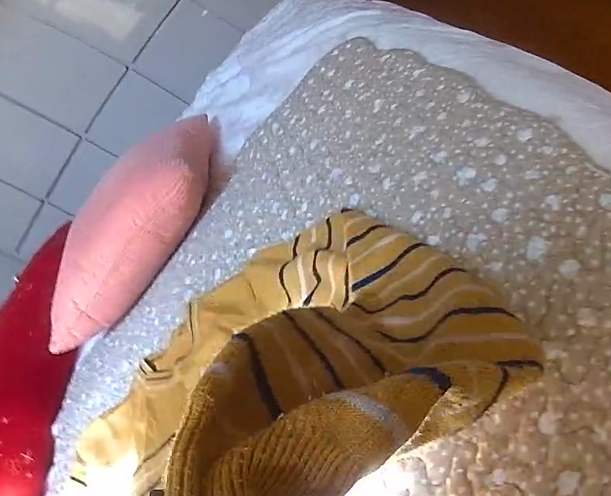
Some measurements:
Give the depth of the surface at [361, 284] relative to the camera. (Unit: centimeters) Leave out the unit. 32.8
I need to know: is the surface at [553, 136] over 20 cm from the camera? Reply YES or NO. YES
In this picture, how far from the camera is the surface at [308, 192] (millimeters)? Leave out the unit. 520
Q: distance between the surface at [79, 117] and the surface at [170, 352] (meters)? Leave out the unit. 1.908
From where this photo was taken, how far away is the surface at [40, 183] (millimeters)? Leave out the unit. 2180
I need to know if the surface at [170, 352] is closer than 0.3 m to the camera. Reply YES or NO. NO
